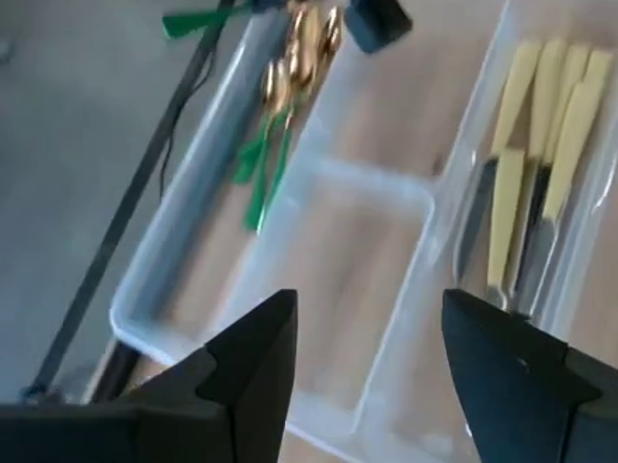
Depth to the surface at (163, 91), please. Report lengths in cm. Approx. 180.3cm
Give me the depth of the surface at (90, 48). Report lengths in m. Approx. 2.043m
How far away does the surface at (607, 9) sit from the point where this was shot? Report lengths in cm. Approx. 36.8cm
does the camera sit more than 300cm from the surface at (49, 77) No
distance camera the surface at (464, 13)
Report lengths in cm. Approx. 40.8cm
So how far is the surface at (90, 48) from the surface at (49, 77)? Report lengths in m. Approx. 0.232m
